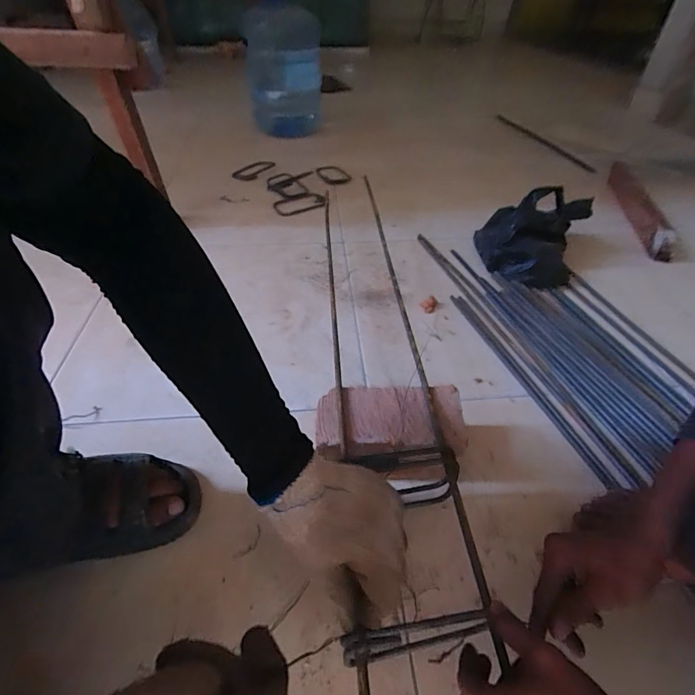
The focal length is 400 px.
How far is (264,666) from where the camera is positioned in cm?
26.0

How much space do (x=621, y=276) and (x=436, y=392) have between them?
70.7 centimetres

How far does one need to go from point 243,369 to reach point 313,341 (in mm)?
382

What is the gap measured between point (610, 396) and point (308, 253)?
0.672 meters

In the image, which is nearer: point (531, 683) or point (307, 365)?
point (531, 683)

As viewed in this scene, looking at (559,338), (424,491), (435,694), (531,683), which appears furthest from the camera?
(559,338)

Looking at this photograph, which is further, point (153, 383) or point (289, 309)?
point (289, 309)

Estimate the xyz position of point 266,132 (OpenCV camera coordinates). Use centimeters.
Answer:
(-35.5, -93.7, 173.2)

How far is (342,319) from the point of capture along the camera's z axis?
2.569 feet

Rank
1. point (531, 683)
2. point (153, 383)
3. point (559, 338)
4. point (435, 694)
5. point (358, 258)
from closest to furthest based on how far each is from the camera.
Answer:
point (531, 683)
point (435, 694)
point (153, 383)
point (559, 338)
point (358, 258)

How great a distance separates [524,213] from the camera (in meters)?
0.873

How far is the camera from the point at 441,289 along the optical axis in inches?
32.77

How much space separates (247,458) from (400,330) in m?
0.461

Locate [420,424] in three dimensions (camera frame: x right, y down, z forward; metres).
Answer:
(0.088, 0.093, 0.480)

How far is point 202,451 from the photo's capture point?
22.02 inches

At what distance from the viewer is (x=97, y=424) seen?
58.1 cm

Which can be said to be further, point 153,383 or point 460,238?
point 460,238

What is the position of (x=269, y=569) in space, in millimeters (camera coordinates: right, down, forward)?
(-89, 253, 451)

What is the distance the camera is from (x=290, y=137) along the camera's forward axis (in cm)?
169.7

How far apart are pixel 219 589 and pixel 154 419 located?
267 mm

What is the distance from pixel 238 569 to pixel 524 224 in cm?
83.5

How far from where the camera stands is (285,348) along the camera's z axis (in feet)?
2.372

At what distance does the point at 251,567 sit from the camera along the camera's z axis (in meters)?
0.454
